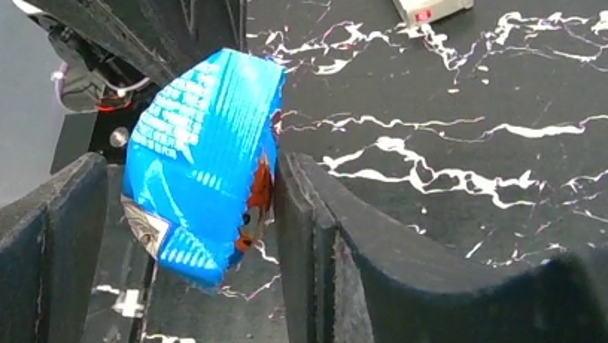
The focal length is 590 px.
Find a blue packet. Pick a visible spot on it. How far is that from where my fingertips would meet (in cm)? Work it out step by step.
Where the fingertips would meet: pixel (191, 162), depth ~ 14.9 cm
Blue packet: pixel (203, 146), depth ~ 11.9 cm
Forward = object depth - fingertip depth = 11.9 - 14.9 = -3.0 cm
Right of the fingertips ~ 0.4 cm
Down from the fingertips ~ -0.7 cm
Straight-line distance = sqrt(forward**2 + right**2 + down**2) = sqrt((-3.0)**2 + 0.4**2 + (-0.7)**2) = 3.1 cm
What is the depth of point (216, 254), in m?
0.118
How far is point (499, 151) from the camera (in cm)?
41.2
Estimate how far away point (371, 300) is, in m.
0.066
